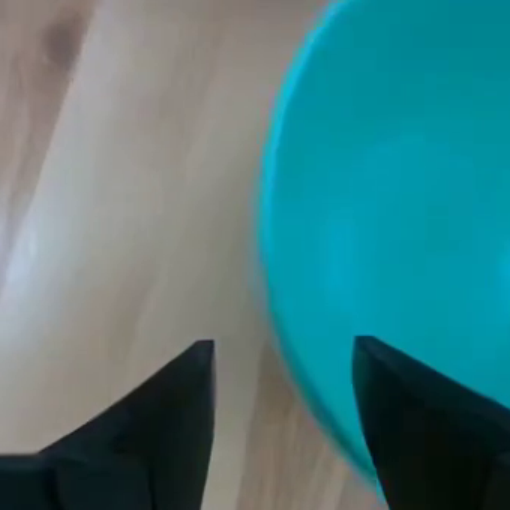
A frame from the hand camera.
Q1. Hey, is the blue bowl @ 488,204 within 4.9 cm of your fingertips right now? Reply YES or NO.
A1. NO

